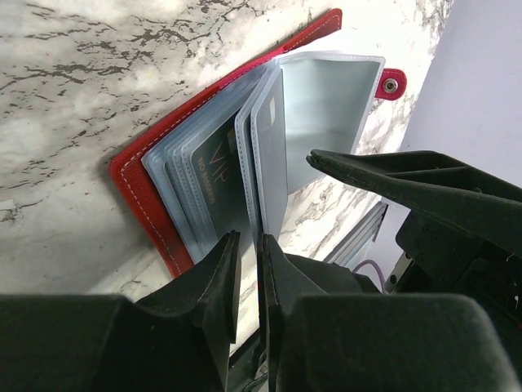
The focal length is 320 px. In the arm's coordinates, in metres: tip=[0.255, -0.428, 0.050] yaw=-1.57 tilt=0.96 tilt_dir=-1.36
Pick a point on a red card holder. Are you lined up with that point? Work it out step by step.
Red card holder: at (129, 175)
Spot straight below the gripper: (225, 227)
Gap right in the picture ≈ -0.031 m
Gap up in the picture ≈ 0.044 m
Picture right, in the arm's axes = (cos(yaw), sin(yaw)) = (cos(-1.57), sin(-1.57)) = (0.001, -1.000)
Picture up, in the arm's axes = (-sin(yaw), cos(yaw)) = (1.000, 0.001)
Move = gap right × picture right + gap up × picture up = -0.031 × (0.001, -1.000) + 0.044 × (1.000, 0.001) = (0.044, 0.031) m
New position = tip + move = (0.255, -0.428) + (0.044, 0.031) = (0.299, -0.397) m
Length of the move = √(0.044² + 0.031²) = 0.054 m
Lined up (within 0.02 m)? 0.054 ≥ 0.02, so no
